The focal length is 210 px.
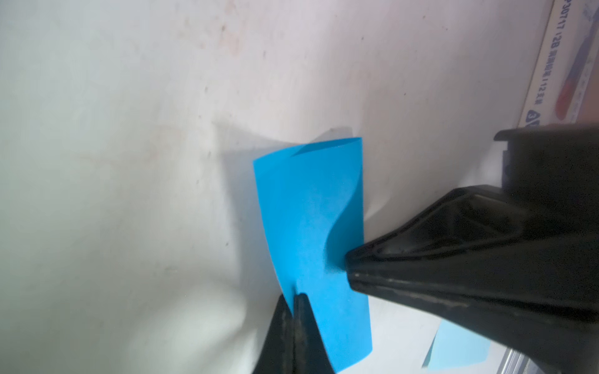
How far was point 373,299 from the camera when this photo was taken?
0.415 feet

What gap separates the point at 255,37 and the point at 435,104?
0.330ft

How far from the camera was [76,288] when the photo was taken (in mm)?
63

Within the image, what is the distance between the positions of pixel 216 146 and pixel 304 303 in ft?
0.22

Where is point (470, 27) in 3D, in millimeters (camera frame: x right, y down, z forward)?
(95, -80, 114)

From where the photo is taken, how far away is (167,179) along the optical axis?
67mm

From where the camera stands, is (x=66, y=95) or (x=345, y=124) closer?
(x=66, y=95)

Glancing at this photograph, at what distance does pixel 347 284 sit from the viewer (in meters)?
0.11

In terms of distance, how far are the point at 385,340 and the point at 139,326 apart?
5.57 inches

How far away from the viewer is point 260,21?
0.224 ft

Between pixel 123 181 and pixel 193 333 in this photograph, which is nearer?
pixel 123 181

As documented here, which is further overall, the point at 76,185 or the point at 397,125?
the point at 397,125

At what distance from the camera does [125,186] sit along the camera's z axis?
0.06 meters

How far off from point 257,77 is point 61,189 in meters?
0.06

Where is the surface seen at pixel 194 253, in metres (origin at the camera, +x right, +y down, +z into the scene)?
(-0.037, 0.023, 0.076)

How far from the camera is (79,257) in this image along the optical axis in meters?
0.06

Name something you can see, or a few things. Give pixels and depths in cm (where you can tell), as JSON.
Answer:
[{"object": "paper", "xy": [308, 210], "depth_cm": 9.3}, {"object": "printed box", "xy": [551, 65]}]

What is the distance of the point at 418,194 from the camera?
0.407 ft
